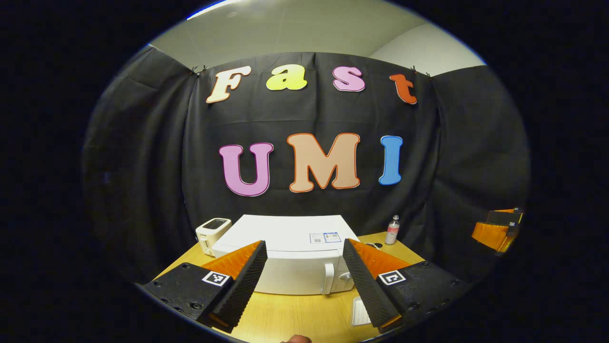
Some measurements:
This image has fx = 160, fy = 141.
Of the microwave oven at (290, 262) and the toaster at (211, 233), is the latter farther from the camera? (Y/N)
Y
Camera-to-small bottle at (392, 229) range?
The depth is 58.8 cm.
Work out how far the surface at (334, 234) is from the camera's viewpoint.
40.5 cm or so.
Which one is more in the foreground, the surface at (267, 175) or the surface at (293, 218)?
The surface at (293, 218) is nearer.
depth from camera for the surface at (195, 187)
The camera is 73.3 cm from the surface at (195, 187).
I'm checking: the surface at (382, 173) further than 120 cm from the camera? (Y/N)
N
what is distance of the surface at (396, 203) to the camera
Roughly 72.3 cm.
